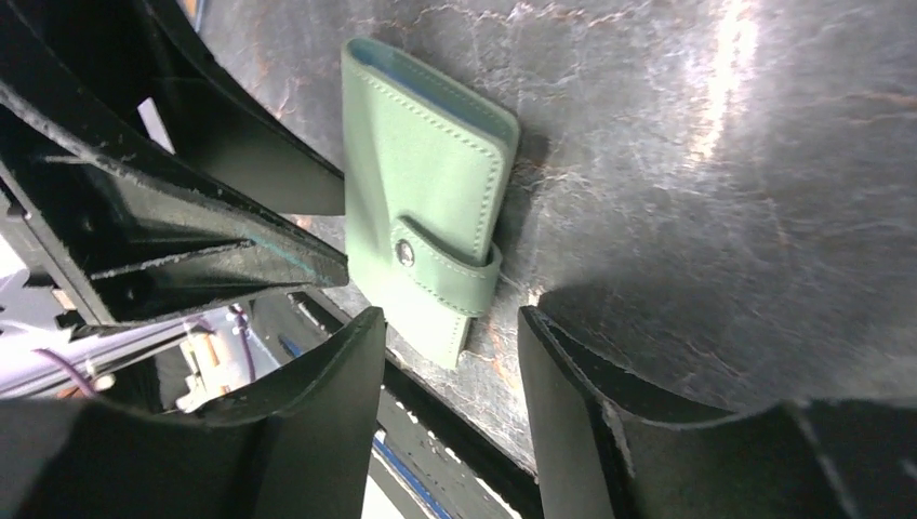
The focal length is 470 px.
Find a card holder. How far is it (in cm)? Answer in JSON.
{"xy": [430, 137], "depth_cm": 13.4}
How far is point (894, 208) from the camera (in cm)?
7.4
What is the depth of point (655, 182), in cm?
10.3
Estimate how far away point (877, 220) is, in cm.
7.6
